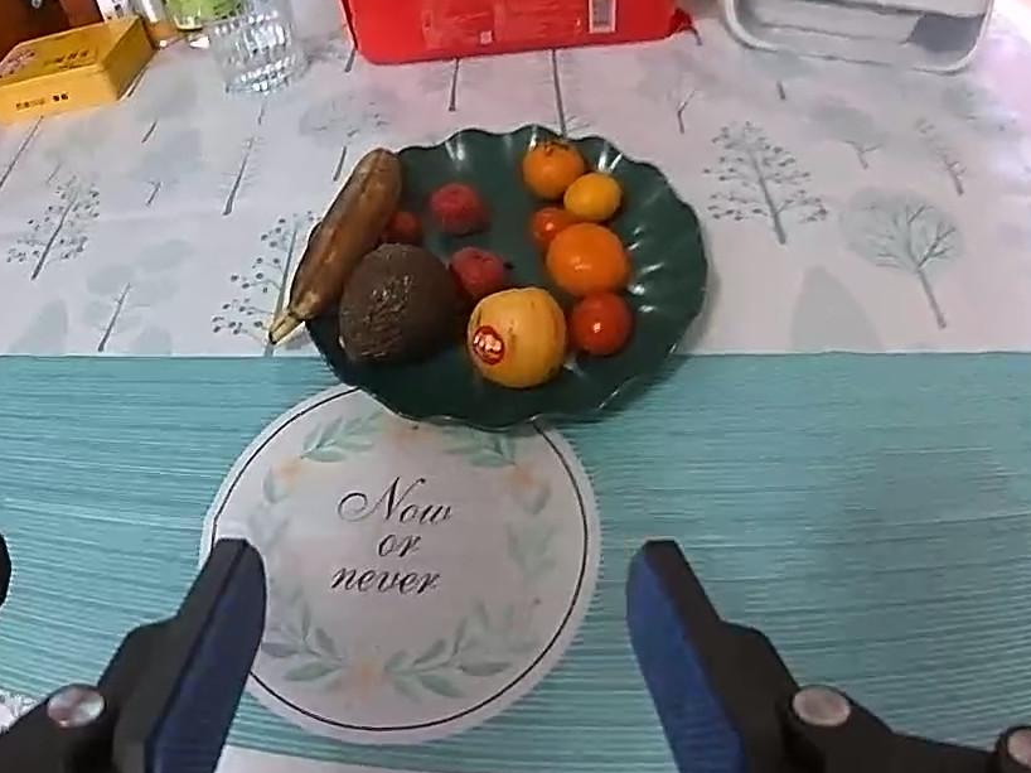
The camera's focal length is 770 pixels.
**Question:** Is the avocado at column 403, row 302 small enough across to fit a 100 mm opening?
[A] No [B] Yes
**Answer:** B

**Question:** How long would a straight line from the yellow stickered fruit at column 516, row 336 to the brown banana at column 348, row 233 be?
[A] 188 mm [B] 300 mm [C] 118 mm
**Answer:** C

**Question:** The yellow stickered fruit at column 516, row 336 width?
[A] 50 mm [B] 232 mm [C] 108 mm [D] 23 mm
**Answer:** A

